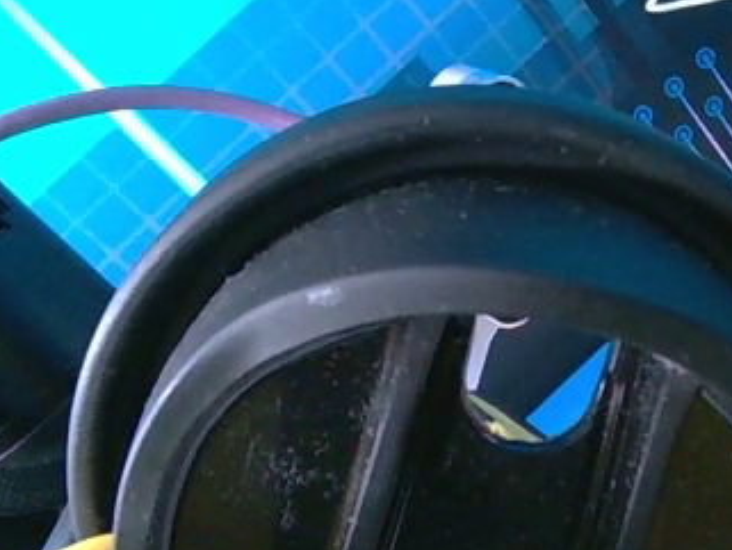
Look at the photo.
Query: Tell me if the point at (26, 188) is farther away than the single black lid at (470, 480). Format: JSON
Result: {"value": true}
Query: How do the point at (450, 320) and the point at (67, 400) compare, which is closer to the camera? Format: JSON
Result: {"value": "point at (450, 320)"}
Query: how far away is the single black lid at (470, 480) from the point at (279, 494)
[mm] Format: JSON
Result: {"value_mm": 18}
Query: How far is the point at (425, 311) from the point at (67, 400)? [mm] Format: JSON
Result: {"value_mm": 161}
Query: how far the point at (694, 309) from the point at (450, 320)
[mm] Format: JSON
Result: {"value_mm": 20}
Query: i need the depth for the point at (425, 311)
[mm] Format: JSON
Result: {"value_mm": 70}
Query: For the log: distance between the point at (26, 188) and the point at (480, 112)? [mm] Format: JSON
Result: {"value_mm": 642}
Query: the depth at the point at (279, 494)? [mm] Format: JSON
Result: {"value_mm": 82}
